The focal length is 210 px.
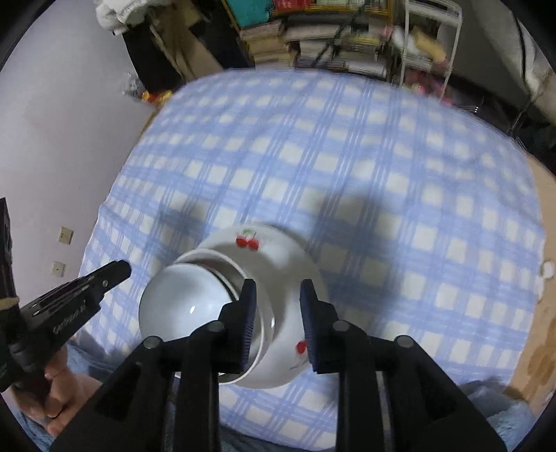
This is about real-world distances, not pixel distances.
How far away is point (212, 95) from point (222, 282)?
411 millimetres

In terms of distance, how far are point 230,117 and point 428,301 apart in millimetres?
411

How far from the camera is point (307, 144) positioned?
281 mm

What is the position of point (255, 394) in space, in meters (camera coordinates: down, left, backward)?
(0.203, 0.026, -0.209)

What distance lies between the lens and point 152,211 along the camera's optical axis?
32.3 cm

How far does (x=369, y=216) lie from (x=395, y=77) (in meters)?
0.939

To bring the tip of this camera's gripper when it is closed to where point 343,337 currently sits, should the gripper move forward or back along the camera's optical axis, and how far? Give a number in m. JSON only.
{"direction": "back", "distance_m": 0.062}

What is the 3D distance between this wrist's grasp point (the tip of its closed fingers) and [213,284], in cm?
7.4

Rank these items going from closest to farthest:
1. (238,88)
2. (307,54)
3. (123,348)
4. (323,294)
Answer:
(323,294) < (123,348) < (238,88) < (307,54)

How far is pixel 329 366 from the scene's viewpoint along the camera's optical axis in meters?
0.062

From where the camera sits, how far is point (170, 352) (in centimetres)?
6.2

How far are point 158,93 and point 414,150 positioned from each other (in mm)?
1183

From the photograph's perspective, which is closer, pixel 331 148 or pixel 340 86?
pixel 331 148

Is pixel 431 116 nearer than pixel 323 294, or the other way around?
pixel 323 294

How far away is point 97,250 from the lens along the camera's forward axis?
0.366 meters

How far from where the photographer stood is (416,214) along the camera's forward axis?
8.50 inches

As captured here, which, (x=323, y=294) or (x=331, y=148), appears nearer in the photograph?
(x=323, y=294)

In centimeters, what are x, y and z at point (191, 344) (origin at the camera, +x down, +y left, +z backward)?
(4.0, 3.0, -6.4)

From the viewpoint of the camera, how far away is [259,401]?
8.01 inches

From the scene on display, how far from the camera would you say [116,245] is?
0.337 metres

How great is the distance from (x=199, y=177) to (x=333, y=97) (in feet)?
0.835

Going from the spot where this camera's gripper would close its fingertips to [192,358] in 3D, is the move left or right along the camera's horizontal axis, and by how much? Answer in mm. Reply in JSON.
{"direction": "left", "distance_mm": 29}

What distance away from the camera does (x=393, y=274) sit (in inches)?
8.17

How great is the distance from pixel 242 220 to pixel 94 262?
1.311ft

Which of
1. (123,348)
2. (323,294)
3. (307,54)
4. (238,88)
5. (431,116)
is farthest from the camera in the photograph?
(307,54)

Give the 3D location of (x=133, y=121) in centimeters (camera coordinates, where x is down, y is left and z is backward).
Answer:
(-64.2, 84.3, -92.7)

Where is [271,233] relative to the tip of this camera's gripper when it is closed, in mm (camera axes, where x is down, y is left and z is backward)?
(-33, 8, -107)
